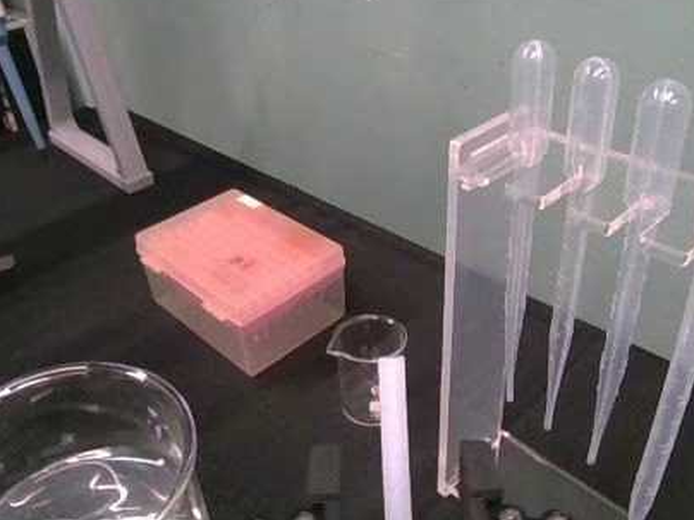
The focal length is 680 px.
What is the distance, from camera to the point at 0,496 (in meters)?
0.249

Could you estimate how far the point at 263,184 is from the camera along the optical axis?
1.984 feet

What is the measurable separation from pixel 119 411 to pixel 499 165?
16.5cm

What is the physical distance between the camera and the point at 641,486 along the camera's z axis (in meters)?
0.245

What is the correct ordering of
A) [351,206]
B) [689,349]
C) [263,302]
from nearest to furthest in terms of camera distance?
[689,349] → [263,302] → [351,206]

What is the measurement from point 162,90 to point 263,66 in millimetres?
354

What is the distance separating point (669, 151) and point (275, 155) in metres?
0.942

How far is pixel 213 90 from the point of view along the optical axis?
3.730ft

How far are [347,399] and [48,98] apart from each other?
470 mm

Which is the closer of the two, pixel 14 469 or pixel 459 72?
pixel 14 469

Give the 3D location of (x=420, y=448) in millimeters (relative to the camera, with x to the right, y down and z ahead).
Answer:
(39, 99, 360)

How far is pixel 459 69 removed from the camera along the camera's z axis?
0.738 m

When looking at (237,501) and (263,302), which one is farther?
(263,302)

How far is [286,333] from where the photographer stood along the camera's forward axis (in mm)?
411

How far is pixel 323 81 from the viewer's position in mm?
918

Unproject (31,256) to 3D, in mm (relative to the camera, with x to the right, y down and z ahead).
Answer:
(-244, -3, 527)

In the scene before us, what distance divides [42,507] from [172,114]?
3.662 feet

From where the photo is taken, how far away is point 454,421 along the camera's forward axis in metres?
0.307

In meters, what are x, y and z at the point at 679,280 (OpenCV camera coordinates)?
(0.312, 0.019, 0.628)

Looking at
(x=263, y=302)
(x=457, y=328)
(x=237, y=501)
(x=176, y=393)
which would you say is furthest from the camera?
(x=263, y=302)

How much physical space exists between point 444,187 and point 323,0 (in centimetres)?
28.2

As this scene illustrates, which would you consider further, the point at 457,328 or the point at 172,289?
the point at 172,289

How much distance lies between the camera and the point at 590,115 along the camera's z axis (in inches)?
7.85
